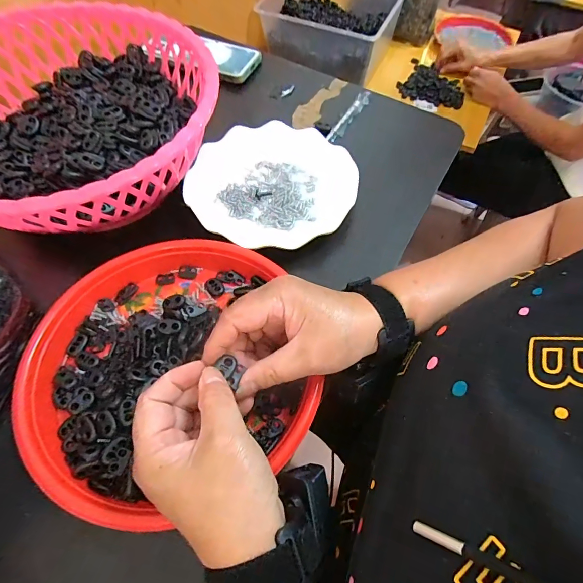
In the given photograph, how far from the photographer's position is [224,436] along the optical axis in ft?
0.667

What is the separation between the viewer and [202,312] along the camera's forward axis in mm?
345

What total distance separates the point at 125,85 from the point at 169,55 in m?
0.061

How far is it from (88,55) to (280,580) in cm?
55.4

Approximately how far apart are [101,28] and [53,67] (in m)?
0.074

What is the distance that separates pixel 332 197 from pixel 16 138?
33.5 cm

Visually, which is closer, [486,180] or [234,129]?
[234,129]

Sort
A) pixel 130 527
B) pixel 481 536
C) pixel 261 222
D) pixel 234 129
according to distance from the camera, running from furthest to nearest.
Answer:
pixel 234 129
pixel 261 222
pixel 130 527
pixel 481 536

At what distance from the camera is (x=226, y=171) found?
43.9cm

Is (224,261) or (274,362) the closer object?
(274,362)

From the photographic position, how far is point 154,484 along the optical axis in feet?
0.647

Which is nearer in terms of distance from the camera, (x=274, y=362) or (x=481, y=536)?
(x=481, y=536)

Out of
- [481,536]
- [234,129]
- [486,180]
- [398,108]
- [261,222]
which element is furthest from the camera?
[486,180]

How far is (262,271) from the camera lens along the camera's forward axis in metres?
0.357

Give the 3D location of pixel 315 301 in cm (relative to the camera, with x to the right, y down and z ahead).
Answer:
(1.7, 0.7, 25.3)

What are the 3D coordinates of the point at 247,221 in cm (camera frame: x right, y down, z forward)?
(-4.7, -7.6, 40.9)

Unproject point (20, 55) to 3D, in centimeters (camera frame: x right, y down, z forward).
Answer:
(-29.9, -26.0, 44.4)

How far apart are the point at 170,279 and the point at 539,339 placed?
0.319m

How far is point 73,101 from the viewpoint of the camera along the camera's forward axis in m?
0.423

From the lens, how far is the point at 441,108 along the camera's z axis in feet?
2.949

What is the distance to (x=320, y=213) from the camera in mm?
407

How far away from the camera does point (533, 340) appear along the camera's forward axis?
0.603 ft

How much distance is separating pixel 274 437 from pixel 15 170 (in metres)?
0.359
